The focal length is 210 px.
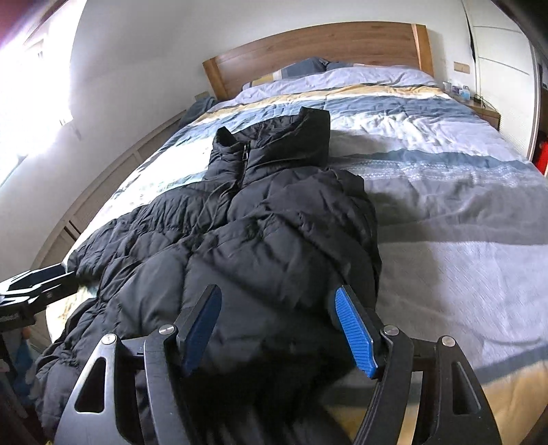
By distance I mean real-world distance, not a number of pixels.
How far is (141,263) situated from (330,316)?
318 millimetres

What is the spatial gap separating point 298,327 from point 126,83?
2046mm

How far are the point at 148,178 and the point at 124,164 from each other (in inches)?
36.55

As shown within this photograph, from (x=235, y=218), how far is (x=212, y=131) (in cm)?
79.4

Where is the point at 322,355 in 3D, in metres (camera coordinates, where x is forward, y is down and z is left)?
(0.132, 0.089, -0.032)

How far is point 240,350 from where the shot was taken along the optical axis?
128mm

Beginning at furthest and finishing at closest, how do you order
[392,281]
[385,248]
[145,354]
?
[385,248] → [392,281] → [145,354]

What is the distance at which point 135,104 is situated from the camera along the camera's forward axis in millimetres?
1232

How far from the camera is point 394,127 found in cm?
47.7

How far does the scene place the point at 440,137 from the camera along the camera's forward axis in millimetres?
395

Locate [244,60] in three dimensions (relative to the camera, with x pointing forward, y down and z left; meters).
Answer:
(1.291, -1.422, 0.280)

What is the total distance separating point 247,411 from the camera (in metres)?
0.123

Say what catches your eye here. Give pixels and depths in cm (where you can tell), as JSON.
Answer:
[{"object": "folded sleeve", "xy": [274, 246], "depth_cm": 18.5}, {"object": "nightstand", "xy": [480, 106]}]

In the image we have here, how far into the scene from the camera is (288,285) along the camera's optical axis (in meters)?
0.160

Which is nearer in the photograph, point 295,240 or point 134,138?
point 295,240

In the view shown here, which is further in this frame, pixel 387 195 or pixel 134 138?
pixel 134 138

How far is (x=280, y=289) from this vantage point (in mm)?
159

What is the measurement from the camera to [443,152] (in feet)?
1.131
